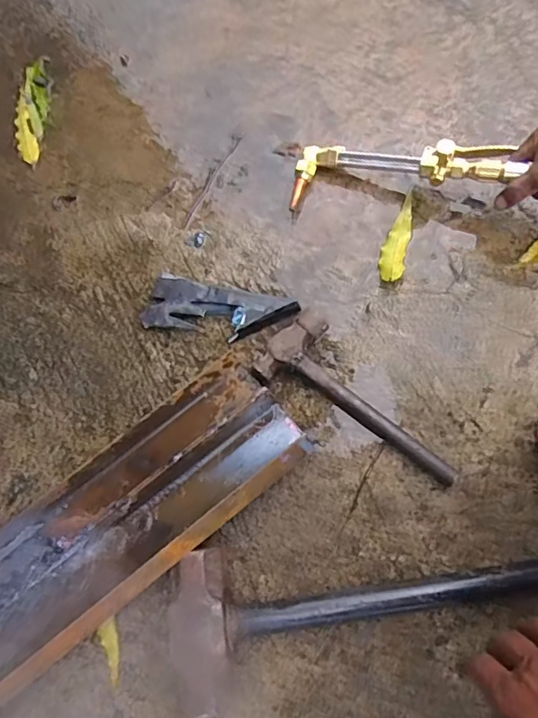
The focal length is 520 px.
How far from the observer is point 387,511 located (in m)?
0.571

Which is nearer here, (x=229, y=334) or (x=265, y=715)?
(x=265, y=715)

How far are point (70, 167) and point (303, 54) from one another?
1.186ft

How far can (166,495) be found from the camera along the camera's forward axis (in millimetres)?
548

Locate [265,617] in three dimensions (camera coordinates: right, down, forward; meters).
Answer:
(-0.004, 0.264, 0.511)

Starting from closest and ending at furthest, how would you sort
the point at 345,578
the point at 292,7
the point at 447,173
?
the point at 345,578
the point at 447,173
the point at 292,7

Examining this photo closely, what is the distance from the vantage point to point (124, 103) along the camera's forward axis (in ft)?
2.474

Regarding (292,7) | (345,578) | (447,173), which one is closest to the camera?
(345,578)

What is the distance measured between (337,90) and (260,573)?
64.2cm

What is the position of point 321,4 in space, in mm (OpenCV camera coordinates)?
(77, -508, 779)

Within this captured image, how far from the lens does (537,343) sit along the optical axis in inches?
24.06

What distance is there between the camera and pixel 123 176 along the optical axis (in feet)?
2.371

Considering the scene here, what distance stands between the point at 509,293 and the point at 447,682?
0.454 metres

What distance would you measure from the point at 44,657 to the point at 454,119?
79.5 centimetres

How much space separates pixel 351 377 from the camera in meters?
0.617

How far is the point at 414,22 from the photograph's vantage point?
0.762m

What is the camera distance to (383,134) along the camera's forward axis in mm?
713

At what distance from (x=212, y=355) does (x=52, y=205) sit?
0.299m

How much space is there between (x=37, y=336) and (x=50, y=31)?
45.7 centimetres

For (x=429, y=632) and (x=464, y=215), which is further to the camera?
(x=464, y=215)

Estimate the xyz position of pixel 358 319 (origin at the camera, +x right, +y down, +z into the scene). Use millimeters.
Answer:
(112, -48, 641)

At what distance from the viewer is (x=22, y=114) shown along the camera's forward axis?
0.752m
